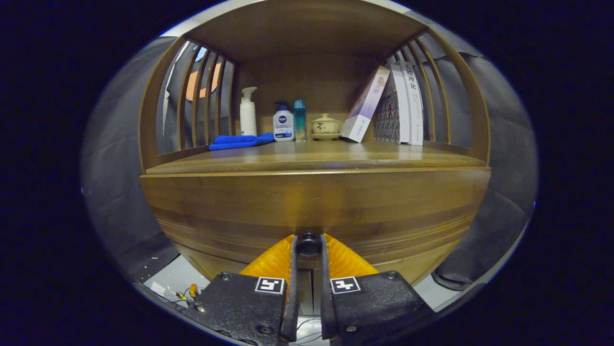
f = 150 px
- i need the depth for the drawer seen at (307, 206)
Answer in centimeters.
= 12
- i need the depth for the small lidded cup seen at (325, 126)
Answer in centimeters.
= 38
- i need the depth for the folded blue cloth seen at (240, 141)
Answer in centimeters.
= 32
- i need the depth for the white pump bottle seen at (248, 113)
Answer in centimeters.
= 37
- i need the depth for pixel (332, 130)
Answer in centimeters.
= 38
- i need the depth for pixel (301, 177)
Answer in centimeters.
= 12
